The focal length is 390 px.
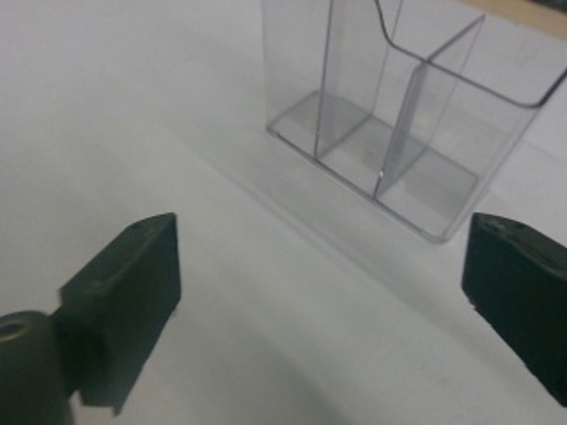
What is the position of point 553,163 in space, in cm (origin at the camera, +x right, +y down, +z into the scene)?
(16.0, -2.9, 22.5)

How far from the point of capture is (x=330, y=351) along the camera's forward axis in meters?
0.16

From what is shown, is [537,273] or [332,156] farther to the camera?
[332,156]

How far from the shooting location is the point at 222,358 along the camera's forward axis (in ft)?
0.52

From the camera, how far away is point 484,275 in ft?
0.28

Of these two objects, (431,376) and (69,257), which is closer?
(431,376)

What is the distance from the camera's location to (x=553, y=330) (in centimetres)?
6.7

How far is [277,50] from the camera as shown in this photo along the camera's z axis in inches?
7.41

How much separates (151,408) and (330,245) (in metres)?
0.10

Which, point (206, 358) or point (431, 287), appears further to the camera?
point (431, 287)

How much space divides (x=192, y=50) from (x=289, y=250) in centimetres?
18.5

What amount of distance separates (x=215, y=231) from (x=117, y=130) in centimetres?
9.9

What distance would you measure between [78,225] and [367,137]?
0.15 meters

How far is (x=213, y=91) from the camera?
26.0cm

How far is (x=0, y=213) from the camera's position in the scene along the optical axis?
0.20 m

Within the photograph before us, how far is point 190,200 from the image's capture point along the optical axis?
205 mm

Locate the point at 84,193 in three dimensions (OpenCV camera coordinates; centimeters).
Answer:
(-10.7, -1.0, 20.7)
